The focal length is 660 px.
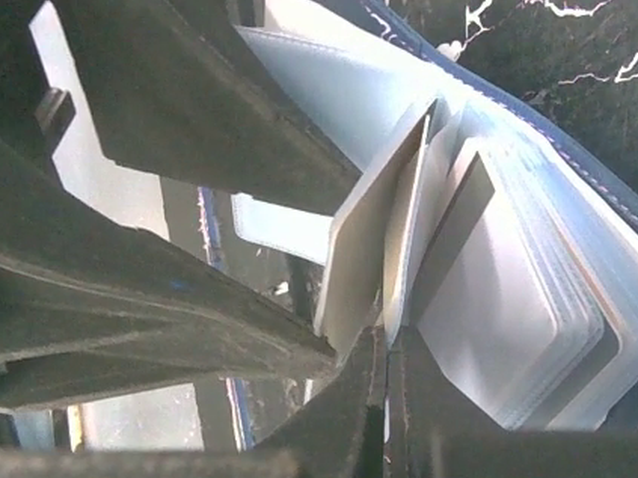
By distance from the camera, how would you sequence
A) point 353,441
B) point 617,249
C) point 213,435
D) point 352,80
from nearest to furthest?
point 353,441, point 617,249, point 352,80, point 213,435

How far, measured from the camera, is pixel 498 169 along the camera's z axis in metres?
0.138

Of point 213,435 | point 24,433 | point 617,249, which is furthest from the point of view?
point 24,433

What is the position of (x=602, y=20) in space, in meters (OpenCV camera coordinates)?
(0.068, -0.052, 0.150)

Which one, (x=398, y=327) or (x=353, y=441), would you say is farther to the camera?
(x=398, y=327)

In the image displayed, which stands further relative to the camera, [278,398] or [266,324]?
[278,398]

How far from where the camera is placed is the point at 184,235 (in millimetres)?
379

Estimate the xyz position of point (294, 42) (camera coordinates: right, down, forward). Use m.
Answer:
(-0.006, -0.050, 0.171)

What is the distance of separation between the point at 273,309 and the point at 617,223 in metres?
0.074

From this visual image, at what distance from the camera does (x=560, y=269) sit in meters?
0.123

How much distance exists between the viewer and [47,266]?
0.366 feet

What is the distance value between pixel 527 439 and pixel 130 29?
144 mm

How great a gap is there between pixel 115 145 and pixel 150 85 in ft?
0.092

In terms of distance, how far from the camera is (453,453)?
0.115ft

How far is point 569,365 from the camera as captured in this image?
0.120 metres

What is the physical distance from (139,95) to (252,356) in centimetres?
7.1

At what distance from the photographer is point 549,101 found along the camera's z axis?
0.540 ft

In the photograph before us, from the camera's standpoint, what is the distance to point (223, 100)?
16.3 cm

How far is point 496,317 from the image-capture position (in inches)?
5.14

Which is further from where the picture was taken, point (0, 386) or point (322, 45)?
point (322, 45)

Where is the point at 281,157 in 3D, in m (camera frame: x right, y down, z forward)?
(-0.009, -0.021, 0.174)

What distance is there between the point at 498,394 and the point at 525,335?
0.054 ft

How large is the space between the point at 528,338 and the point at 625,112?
0.063 meters
